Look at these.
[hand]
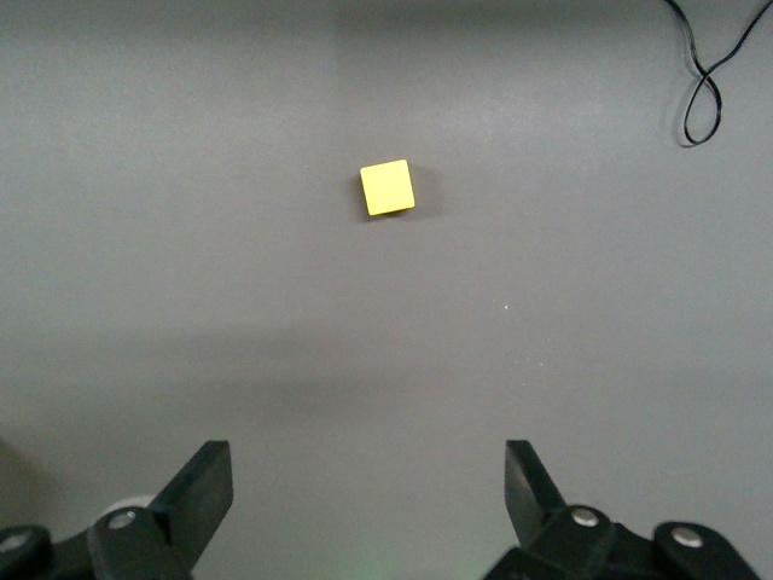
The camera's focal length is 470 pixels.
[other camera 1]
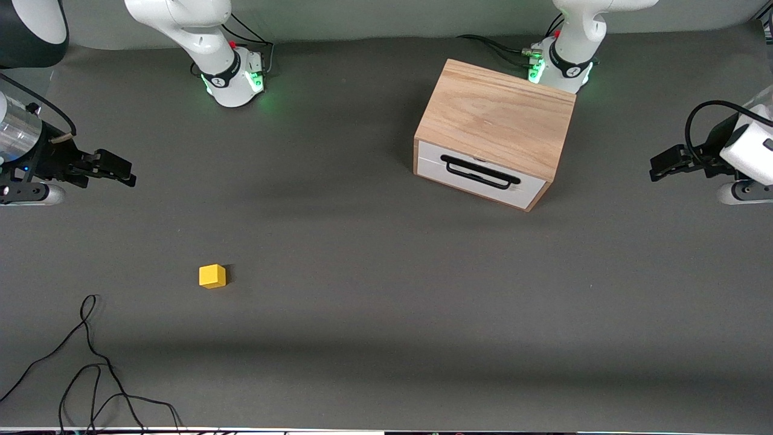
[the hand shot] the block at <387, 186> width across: 5.3 centimetres.
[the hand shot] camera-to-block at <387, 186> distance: 49.1 centimetres.
